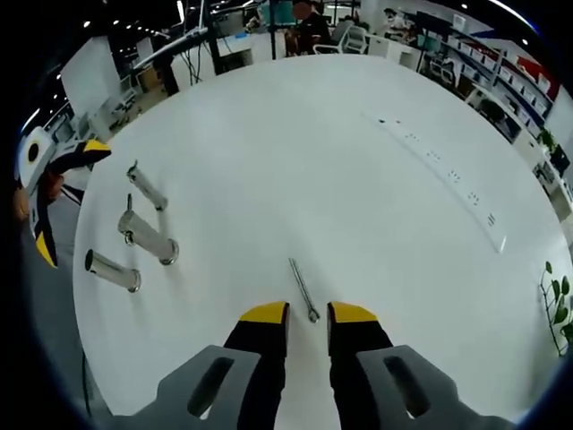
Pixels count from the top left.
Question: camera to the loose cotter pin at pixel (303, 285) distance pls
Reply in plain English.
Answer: Approximately 0.14 m.

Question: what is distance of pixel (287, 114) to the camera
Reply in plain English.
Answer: Roughly 0.26 m from the viewpoint.

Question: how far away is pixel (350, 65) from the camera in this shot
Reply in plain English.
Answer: I'd estimate 0.44 m.

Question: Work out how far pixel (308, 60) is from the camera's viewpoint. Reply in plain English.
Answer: I'd say 0.46 m.

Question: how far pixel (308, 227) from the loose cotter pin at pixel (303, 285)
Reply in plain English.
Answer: Roughly 0.05 m.

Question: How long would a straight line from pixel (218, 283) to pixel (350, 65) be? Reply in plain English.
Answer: Approximately 0.65 m.

